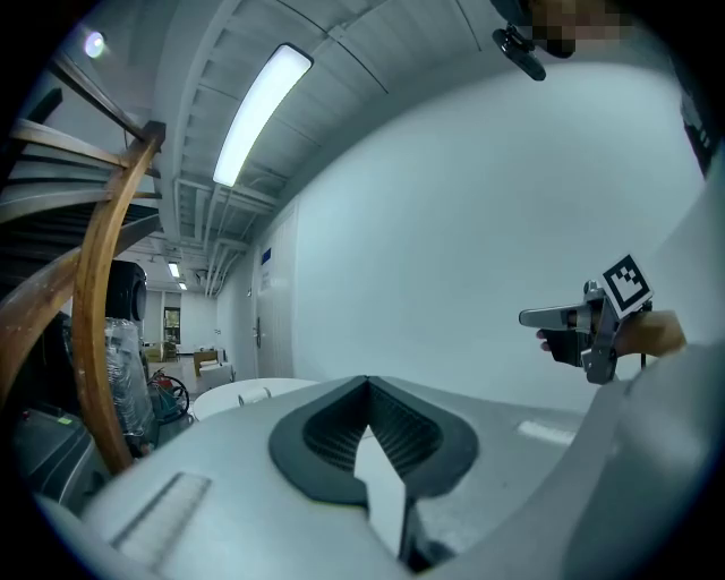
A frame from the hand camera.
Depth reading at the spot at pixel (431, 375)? From the lens, the spot at pixel (431, 375) is about 52.2 centimetres away.
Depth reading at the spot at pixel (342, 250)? From the lens, the spot at pixel (342, 250) is about 85.2 centimetres away.
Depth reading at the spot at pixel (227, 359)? From the lens, the spot at pixel (227, 359) is about 331.5 centimetres away.
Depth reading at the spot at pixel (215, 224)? From the lens, the spot at pixel (215, 224) is about 179.1 centimetres away.
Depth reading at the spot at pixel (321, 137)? From the lens, the spot at pixel (321, 137) is about 109.9 centimetres away.
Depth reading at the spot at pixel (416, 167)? From the lens, the spot at pixel (416, 167) is about 61.3 centimetres away.
